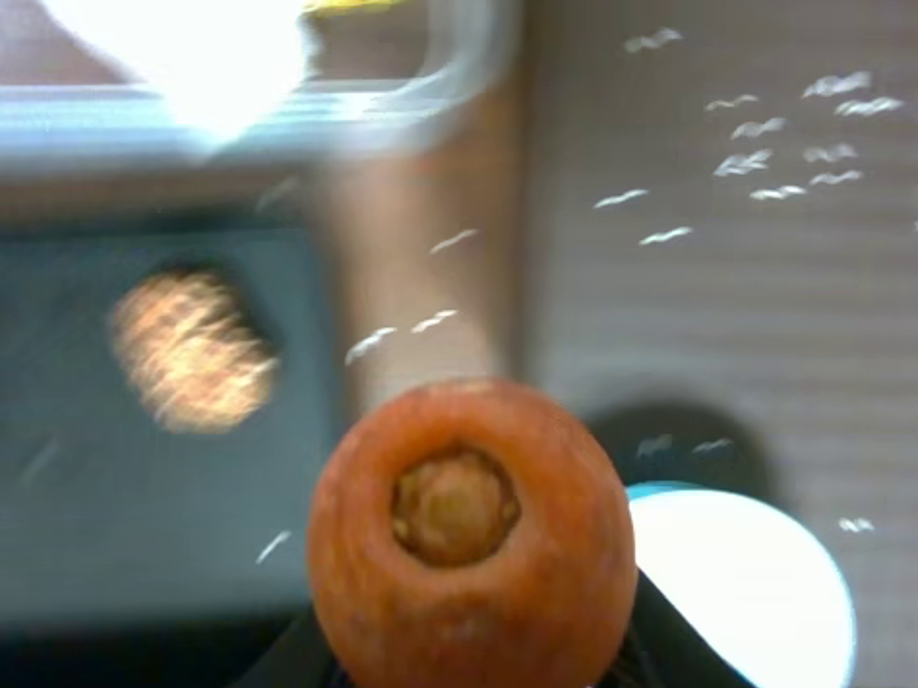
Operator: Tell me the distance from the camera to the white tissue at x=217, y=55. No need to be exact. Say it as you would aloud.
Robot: nine inches
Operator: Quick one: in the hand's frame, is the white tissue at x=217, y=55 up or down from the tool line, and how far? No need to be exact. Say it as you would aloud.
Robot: up three inches
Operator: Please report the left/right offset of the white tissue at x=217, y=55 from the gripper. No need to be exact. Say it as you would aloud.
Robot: left four inches
